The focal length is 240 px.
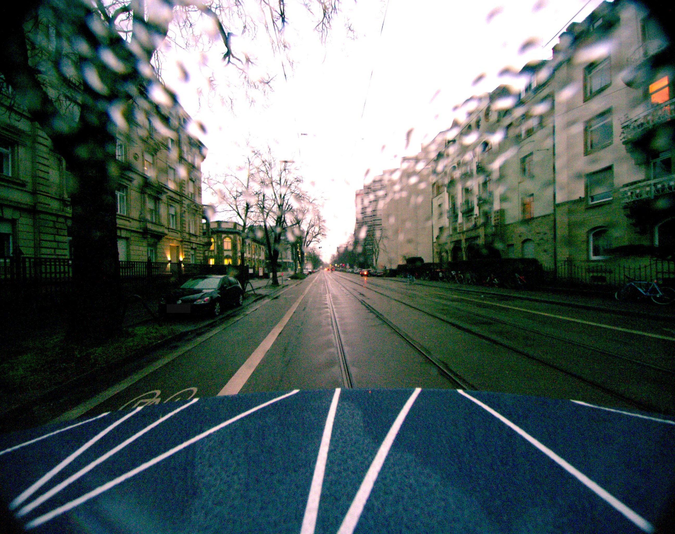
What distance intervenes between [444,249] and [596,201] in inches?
608

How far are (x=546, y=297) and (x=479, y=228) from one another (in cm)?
1382

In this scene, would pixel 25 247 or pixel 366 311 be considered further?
pixel 25 247

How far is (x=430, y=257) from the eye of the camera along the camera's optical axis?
43.1m

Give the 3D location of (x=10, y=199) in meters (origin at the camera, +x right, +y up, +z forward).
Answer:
(-15.44, 3.30, 11.13)

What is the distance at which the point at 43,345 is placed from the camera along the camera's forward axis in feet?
16.2

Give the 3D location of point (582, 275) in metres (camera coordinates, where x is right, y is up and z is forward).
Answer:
(16.45, -0.43, 16.02)

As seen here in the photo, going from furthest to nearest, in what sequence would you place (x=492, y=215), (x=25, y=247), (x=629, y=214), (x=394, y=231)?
(x=394, y=231) > (x=492, y=215) > (x=629, y=214) > (x=25, y=247)

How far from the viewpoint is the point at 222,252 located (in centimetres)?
3882

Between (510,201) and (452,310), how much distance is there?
1908 cm

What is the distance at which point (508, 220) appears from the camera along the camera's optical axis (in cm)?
2219

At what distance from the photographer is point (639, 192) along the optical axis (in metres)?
12.7

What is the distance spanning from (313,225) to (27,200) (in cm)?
4378

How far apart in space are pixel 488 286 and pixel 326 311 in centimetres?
1263

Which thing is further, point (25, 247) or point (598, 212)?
point (598, 212)

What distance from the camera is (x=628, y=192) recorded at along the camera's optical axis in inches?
498

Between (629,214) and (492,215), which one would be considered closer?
(629,214)

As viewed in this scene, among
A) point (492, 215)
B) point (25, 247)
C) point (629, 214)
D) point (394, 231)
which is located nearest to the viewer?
point (25, 247)

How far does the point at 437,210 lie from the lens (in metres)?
36.2

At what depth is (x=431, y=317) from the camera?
7.65 m

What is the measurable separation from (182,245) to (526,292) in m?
29.1

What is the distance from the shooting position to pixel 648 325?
6566 millimetres

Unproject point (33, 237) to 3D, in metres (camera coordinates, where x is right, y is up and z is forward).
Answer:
(-15.41, 1.61, 11.96)
